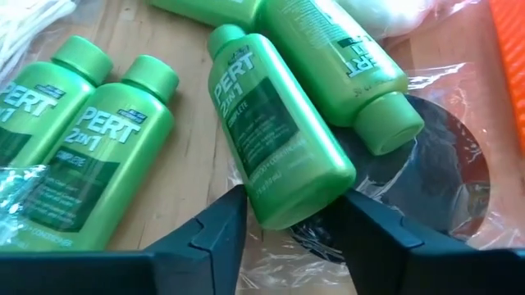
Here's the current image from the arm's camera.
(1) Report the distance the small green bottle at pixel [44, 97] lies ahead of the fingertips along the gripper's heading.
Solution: 0.7in
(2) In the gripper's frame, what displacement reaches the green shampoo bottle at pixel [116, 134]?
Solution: 2.8in to the left, 0.9in up, 0.3in forward
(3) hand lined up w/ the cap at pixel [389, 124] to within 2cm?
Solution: No
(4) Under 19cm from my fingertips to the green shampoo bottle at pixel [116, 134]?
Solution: Yes
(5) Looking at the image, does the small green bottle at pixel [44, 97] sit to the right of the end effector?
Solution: No
